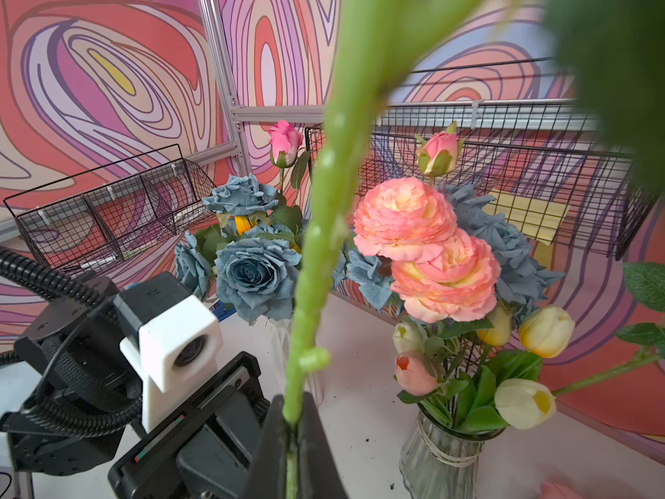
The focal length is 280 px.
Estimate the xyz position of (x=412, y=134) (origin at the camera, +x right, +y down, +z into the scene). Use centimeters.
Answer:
(13.5, -18.8, 50.9)

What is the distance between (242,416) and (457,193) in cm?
25.4

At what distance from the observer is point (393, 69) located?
0.198 feet

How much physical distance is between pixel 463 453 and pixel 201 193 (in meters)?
0.755

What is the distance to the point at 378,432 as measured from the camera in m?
0.515

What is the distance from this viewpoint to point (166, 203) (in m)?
0.668

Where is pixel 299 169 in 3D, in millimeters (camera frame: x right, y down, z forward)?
(-53, -111, 412)

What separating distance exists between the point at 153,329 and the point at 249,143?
2.543 feet

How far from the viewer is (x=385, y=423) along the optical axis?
52.9cm

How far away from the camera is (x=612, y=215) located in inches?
16.87

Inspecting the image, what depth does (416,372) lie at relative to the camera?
26.3 centimetres

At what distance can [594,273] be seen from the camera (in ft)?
1.539

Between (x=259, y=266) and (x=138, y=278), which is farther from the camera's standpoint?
(x=138, y=278)

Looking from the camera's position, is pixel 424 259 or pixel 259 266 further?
pixel 259 266

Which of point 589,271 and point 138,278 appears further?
point 138,278

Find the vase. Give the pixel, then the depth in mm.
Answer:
(445, 453), 349 mm

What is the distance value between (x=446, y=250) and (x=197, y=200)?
0.710 m

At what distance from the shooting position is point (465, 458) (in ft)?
1.150
